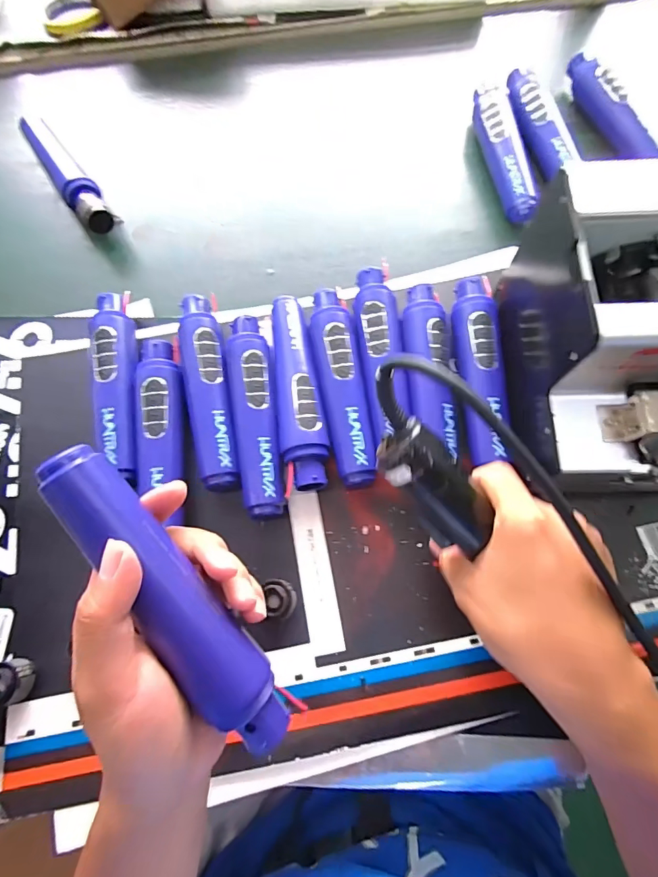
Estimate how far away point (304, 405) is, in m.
0.357
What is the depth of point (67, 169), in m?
0.469
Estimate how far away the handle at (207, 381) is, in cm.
37.9
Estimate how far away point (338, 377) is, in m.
0.356
